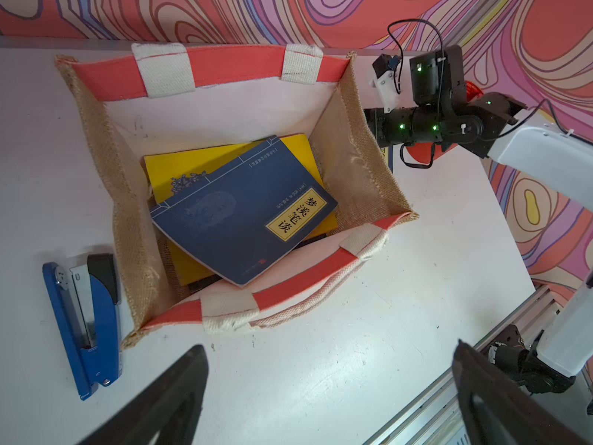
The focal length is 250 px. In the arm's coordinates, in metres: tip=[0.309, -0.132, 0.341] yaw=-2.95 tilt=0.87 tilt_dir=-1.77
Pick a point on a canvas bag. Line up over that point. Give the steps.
Canvas bag: pixel (216, 65)
Where the gripper would land: (239, 319)
Gap right in the picture ≈ -0.064 m
Gap up in the picture ≈ 0.211 m
Picture right, in the arm's axes = (cos(yaw), sin(yaw)) = (cos(-2.95), sin(-2.95)) = (-0.982, -0.190)
Picture up, in the arm's axes = (-sin(yaw), cos(yaw)) = (0.190, -0.982)
Move = gap right · picture right + gap up · picture up = -0.064 · (-0.982, -0.190) + 0.211 · (0.190, -0.982) = (0.103, -0.195) m
Target = tip + move = (0.309, -0.132) + (0.103, -0.195) = (0.412, -0.327) m
Distance to move = √(0.103² + (-0.195)²) = 0.221 m
Lined up already (within 0.02 m)? 0.221 ≥ 0.02, so no
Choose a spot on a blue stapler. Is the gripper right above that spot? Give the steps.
Blue stapler: pixel (86, 319)
Where the gripper would land: (239, 319)
Gap right in the picture ≈ -0.178 m
Gap up in the picture ≈ 0.004 m
Picture right, in the arm's axes = (cos(yaw), sin(yaw)) = (cos(-2.95), sin(-2.95)) = (-0.982, -0.190)
Picture up, in the arm's axes = (-sin(yaw), cos(yaw)) = (0.190, -0.982)
Move = gap right · picture right + gap up · picture up = -0.178 · (-0.982, -0.190) + 0.004 · (0.190, -0.982) = (0.176, 0.030) m
Target = tip + move = (0.309, -0.132) + (0.176, 0.030) = (0.485, -0.102) m
Distance to move = √(0.176² + 0.030²) = 0.179 m
Lined up (within 0.02 m)? 0.179 ≥ 0.02, so no
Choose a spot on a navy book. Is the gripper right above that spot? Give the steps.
Navy book: pixel (239, 215)
Where the gripper would land: (239, 319)
Gap right in the picture ≈ -0.025 m
Gap up in the picture ≈ 0.113 m
Picture right, in the arm's axes = (cos(yaw), sin(yaw)) = (cos(-2.95), sin(-2.95)) = (-0.982, -0.190)
Picture up, in the arm's axes = (-sin(yaw), cos(yaw)) = (0.190, -0.982)
Move = gap right · picture right + gap up · picture up = -0.025 · (-0.982, -0.190) + 0.113 · (0.190, -0.982) = (0.046, -0.106) m
Target = tip + move = (0.309, -0.132) + (0.046, -0.106) = (0.355, -0.238) m
Distance to move = √(0.046² + (-0.106)²) = 0.116 m
Lined up (within 0.02 m)? 0.116 ≥ 0.02, so no
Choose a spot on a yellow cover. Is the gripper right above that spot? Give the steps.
Yellow cover: pixel (185, 166)
Where the gripper would land: (239, 319)
Gap right in the picture ≈ -0.091 m
Gap up in the picture ≈ 0.168 m
Picture right, in the arm's axes = (cos(yaw), sin(yaw)) = (cos(-2.95), sin(-2.95)) = (-0.982, -0.190)
Picture up, in the arm's axes = (-sin(yaw), cos(yaw)) = (0.190, -0.982)
Move = gap right · picture right + gap up · picture up = -0.091 · (-0.982, -0.190) + 0.168 · (0.190, -0.982) = (0.121, -0.148) m
Target = tip + move = (0.309, -0.132) + (0.121, -0.148) = (0.430, -0.280) m
Distance to move = √(0.121² + (-0.148)²) = 0.191 m
Lined up (within 0.02 m)? 0.191 ≥ 0.02, so no
